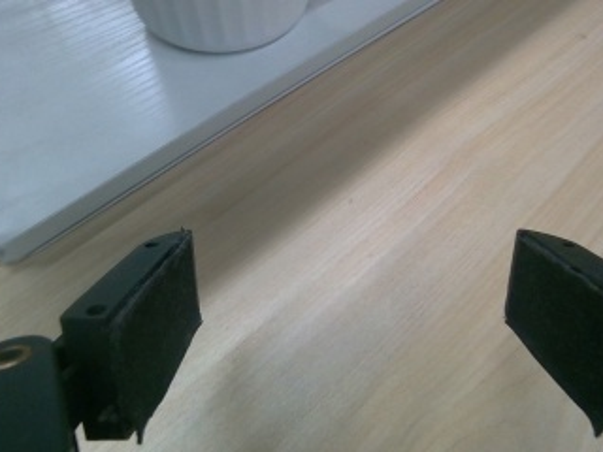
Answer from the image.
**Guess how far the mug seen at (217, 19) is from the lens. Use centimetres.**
~16.3 cm

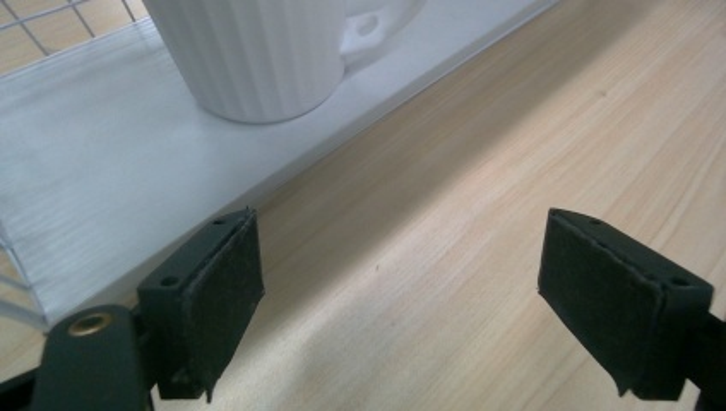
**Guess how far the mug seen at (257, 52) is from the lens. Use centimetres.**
~14.1 cm

